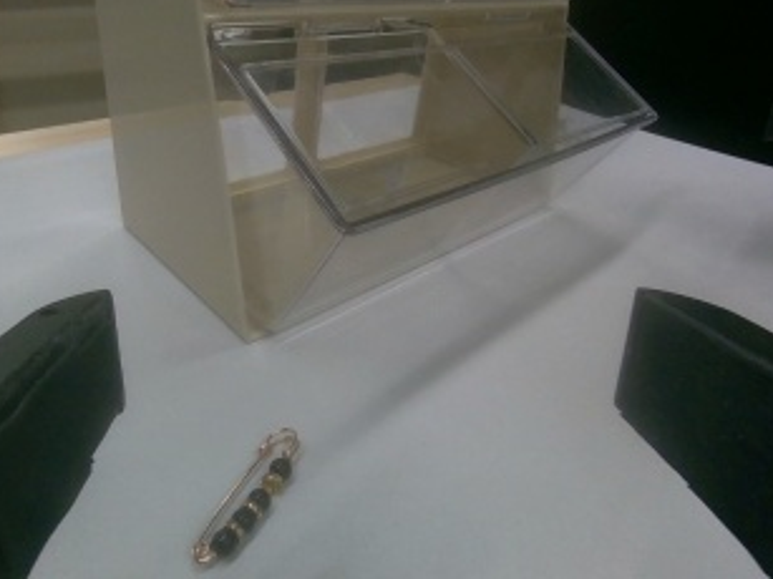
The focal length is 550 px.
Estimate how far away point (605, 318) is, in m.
0.285
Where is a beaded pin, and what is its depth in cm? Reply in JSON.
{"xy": [215, 545], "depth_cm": 16.6}
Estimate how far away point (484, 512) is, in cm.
18.5
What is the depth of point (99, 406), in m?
0.083
